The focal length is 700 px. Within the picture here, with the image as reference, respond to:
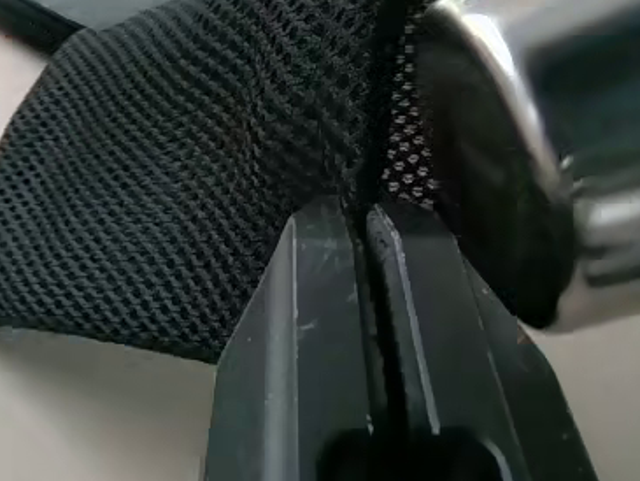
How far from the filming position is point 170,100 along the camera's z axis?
136mm

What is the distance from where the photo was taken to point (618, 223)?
0.09m

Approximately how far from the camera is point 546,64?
84 millimetres

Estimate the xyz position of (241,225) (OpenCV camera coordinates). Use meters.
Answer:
(-0.014, -0.003, 0.121)

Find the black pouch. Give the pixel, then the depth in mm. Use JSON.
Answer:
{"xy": [206, 178], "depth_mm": 127}

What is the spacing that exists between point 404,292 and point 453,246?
13 mm

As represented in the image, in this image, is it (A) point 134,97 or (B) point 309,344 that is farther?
(A) point 134,97

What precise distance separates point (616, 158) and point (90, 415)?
135 mm

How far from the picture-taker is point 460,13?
90 millimetres

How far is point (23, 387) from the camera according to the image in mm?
170

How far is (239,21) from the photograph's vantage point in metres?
0.12

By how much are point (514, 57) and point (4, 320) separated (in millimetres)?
130

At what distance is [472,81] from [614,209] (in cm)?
2.3

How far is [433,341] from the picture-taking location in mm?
67

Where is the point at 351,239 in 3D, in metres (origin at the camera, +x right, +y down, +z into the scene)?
(0.004, 0.000, 0.080)

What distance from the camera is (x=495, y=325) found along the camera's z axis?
0.07 m

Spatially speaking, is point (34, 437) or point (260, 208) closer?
point (260, 208)

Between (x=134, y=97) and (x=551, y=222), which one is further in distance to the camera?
(x=134, y=97)
